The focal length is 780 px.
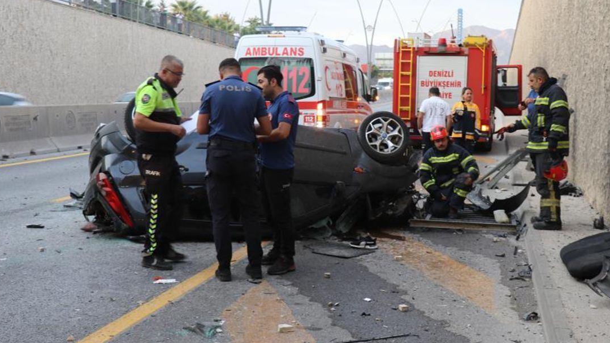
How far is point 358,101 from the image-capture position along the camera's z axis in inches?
662

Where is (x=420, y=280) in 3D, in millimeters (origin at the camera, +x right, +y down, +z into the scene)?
(1000, 942, 6705)

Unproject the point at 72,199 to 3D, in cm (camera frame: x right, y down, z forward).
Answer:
(-326, 39, 1103)

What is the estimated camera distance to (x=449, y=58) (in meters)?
19.9

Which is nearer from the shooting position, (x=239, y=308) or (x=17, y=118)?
(x=239, y=308)

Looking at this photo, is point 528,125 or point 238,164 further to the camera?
point 528,125

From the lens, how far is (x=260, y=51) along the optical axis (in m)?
14.0

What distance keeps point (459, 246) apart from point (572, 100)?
5.91 meters

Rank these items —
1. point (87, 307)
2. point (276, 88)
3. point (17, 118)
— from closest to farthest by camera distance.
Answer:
point (87, 307)
point (276, 88)
point (17, 118)

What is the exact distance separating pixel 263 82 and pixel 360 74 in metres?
11.0

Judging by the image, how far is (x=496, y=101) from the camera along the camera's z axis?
2220 cm

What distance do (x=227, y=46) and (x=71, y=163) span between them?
39.1 meters

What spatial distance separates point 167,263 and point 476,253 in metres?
3.12

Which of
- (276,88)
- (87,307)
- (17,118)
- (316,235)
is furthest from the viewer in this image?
(17,118)

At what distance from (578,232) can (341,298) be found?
3568 mm

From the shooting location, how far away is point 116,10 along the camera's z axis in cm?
3859

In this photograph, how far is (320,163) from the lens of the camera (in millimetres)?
8210

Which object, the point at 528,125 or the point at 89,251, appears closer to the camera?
the point at 89,251

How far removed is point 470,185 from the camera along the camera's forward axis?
9.39 m

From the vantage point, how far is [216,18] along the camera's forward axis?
75648 mm

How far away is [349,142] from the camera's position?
28.3ft

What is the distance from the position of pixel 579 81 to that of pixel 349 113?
5.00 m

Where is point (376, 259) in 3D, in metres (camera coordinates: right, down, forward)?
(0.69, 0.85, 7.51)
